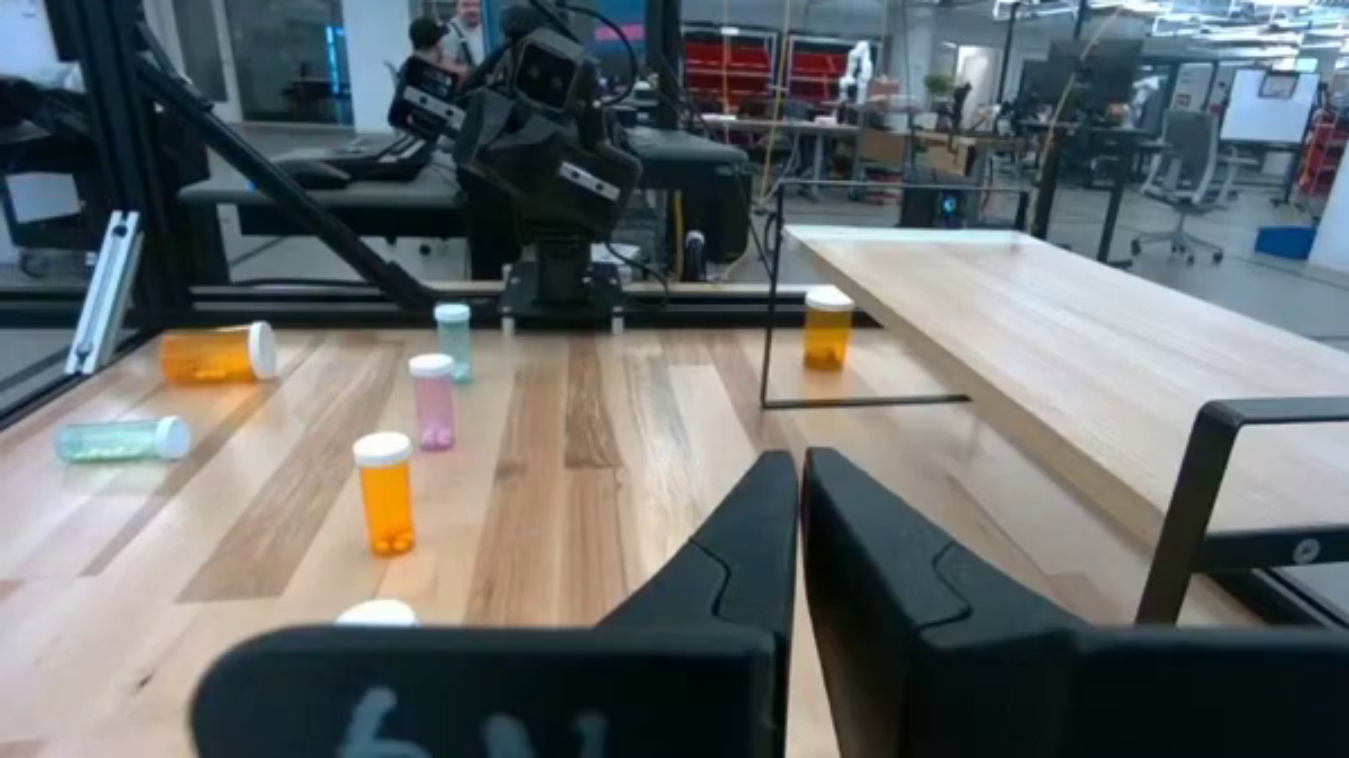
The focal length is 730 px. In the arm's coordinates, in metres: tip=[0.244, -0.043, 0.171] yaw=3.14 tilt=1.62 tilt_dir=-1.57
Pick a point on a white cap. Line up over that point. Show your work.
White cap: at (384, 450)
Where the gripper would land: below the picture
Offset right in the picture ≈ -0.179 m
Offset up in the picture ≈ 0.236 m
Picture right, in the arm's axes = (cos(yaw), sin(yaw)) = (cos(3.14), sin(3.14)) = (-1.000, 0.002)
Picture up, in the arm's axes = (-sin(yaw), cos(yaw)) = (-0.002, -1.000)
Move = offset right × picture right + offset up × picture up = -0.179 × (-1.000, 0.002) + 0.236 × (-0.002, -1.000) = (0.179, -0.236) m
Goal = tip + move = (0.244, -0.043) + (0.179, -0.236) = (0.423, -0.279) m
Length of the move = √(0.179² + (-0.236)²) = 0.296 m
Lined up already (within 0.02 m)? 0.296 ≥ 0.02, so no
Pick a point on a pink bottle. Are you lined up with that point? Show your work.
Pink bottle: at (434, 366)
Where the gripper would land: below the picture
Offset right in the picture ≈ -0.197 m
Offset up in the picture ≈ 0.348 m
Picture right, in the arm's axes = (cos(yaw), sin(yaw)) = (cos(3.14), sin(3.14)) = (-1.000, 0.002)
Picture up, in the arm's axes = (-sin(yaw), cos(yaw)) = (-0.002, -1.000)
Move = offset right × picture right + offset up × picture up = -0.197 × (-1.000, 0.002) + 0.348 × (-0.002, -1.000) = (0.196, -0.348) m
Goal = tip + move = (0.244, -0.043) + (0.196, -0.348) = (0.440, -0.391) m
Length of the move = √(0.196² + (-0.348)²) = 0.399 m
Lined up (within 0.02 m)? 0.399 ≥ 0.02, so no
